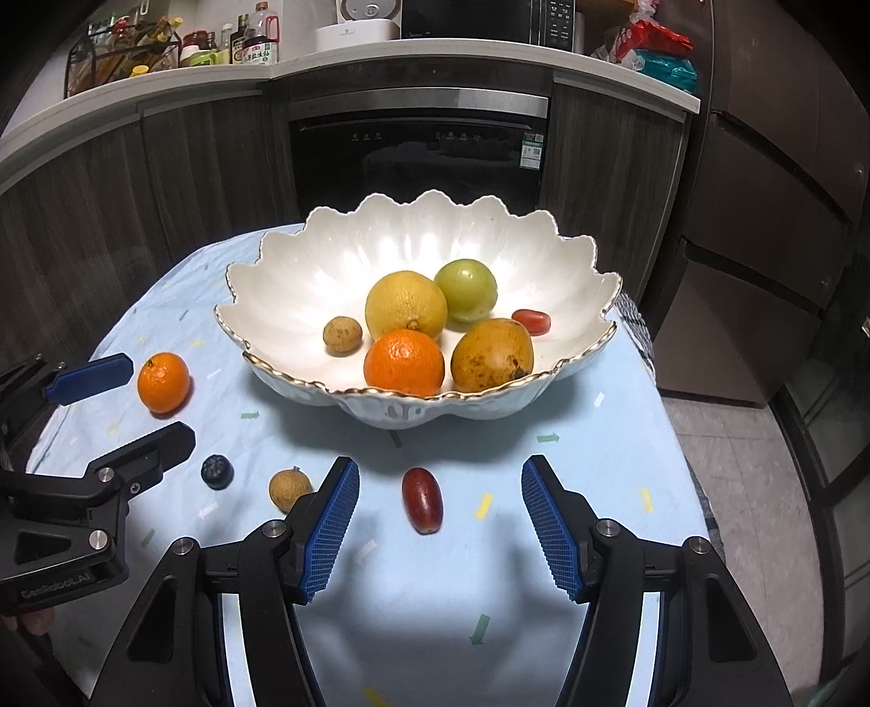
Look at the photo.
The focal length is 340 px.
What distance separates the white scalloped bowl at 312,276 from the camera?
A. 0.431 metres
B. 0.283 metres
B
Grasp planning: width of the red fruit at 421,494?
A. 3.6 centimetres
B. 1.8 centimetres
B
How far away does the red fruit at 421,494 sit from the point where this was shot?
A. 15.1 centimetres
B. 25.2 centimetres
A
